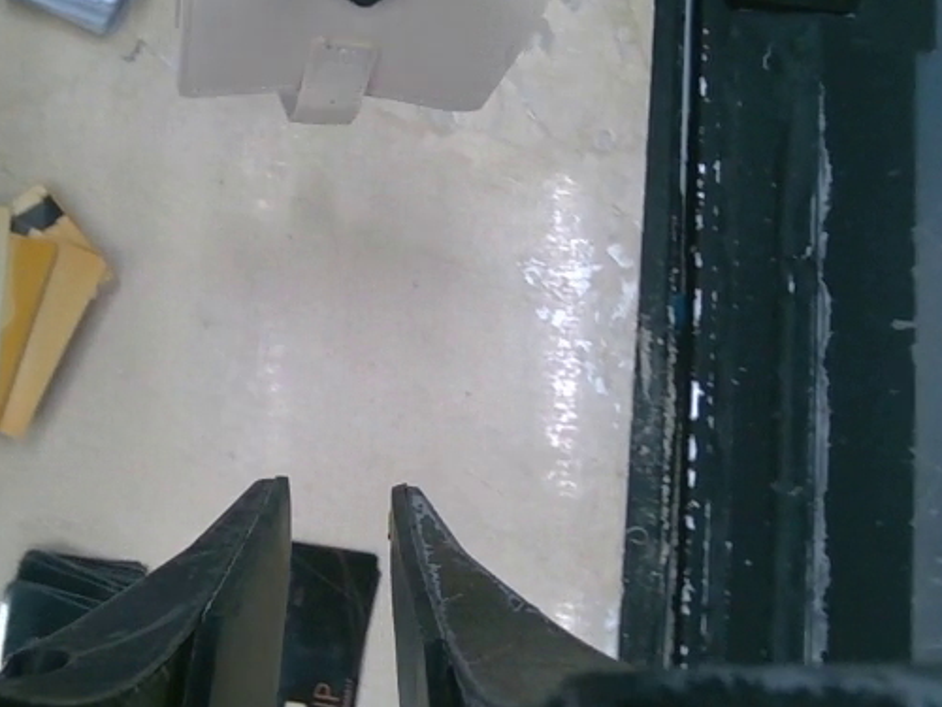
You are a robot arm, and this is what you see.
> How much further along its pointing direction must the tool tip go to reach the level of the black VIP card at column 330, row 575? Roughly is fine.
9 centimeters.
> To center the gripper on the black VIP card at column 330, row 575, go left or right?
Left.
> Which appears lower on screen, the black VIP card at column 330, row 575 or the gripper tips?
The black VIP card at column 330, row 575.
